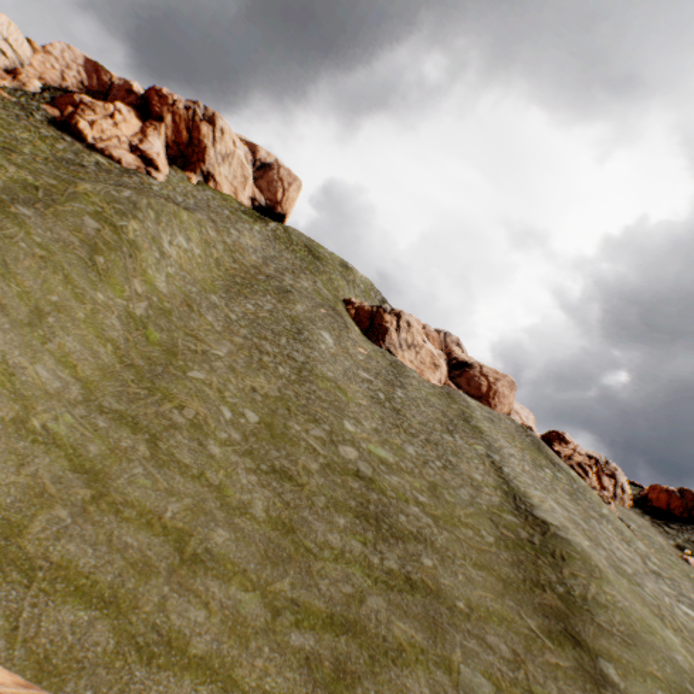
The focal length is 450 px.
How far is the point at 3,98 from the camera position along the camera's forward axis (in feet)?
172

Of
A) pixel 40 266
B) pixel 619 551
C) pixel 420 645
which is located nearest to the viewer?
pixel 420 645

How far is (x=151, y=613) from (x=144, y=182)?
54.0 m

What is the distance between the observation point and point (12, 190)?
23821 mm

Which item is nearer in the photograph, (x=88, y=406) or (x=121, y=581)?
(x=121, y=581)

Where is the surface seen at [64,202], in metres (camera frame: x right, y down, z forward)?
(-15.34, -7.92, 26.09)

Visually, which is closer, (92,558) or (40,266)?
(92,558)

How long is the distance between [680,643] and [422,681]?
17.5 metres

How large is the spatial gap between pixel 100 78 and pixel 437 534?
2960 inches

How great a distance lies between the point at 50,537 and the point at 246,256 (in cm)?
4297

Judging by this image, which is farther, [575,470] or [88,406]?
[575,470]

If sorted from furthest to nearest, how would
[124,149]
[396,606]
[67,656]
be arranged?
[124,149] > [396,606] > [67,656]

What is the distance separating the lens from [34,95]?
57.2 meters

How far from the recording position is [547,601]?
61.8 ft

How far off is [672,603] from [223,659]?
2967cm

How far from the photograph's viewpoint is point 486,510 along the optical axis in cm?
2587

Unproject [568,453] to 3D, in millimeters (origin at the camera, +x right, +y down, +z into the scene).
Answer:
(24562, 11766, 48408)

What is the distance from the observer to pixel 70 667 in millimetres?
9141

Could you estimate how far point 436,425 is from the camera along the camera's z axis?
120ft

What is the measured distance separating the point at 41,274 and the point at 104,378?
210 inches

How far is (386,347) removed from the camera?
53786 mm

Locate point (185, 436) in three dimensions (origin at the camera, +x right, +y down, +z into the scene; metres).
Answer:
(-6.42, 3.61, 18.75)

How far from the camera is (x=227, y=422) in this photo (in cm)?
2177
